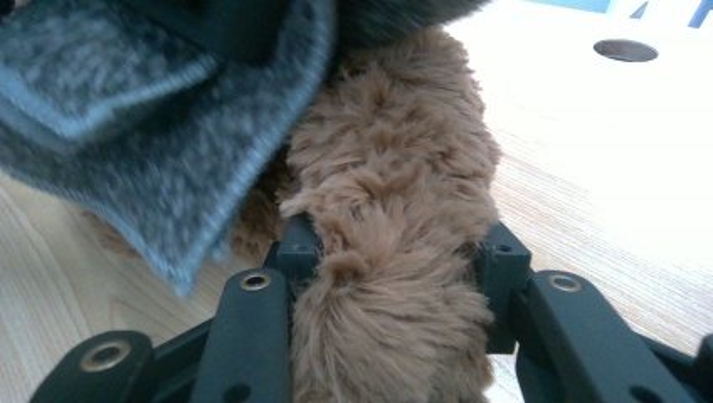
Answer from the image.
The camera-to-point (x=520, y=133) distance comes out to 24.8 centimetres.
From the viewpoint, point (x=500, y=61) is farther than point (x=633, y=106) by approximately 6.5 centimetres.
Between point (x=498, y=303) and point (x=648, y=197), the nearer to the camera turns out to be point (x=498, y=303).
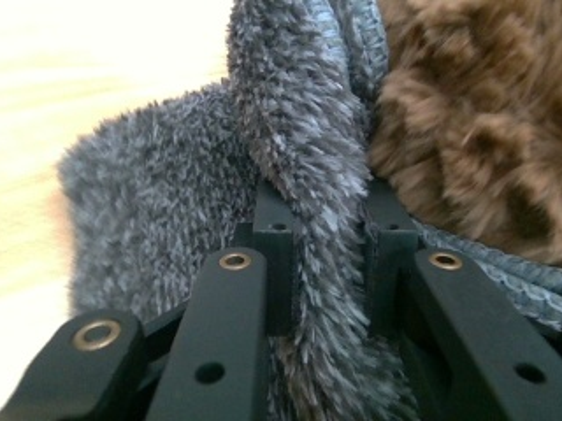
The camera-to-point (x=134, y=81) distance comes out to 18.5 centimetres.
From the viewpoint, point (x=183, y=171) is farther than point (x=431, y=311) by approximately 8.0 centimetres.
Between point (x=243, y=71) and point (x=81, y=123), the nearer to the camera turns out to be point (x=243, y=71).
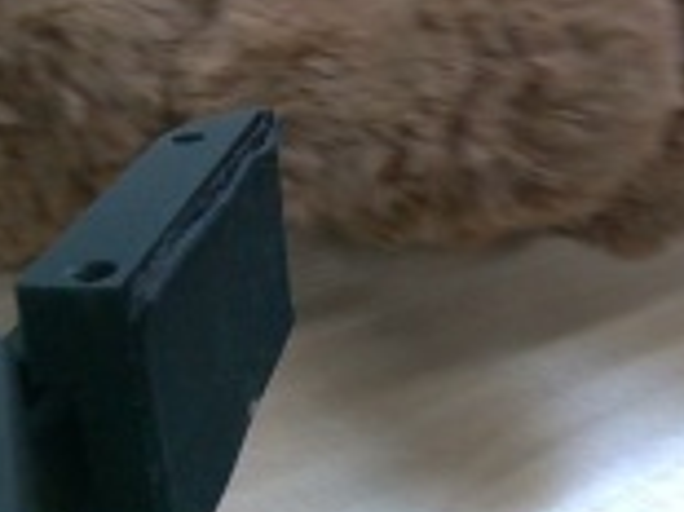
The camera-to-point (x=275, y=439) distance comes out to 23.9 centimetres.
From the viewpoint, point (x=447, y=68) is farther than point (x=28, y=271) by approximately 10.9 centimetres.
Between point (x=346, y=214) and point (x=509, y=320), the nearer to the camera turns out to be point (x=346, y=214).
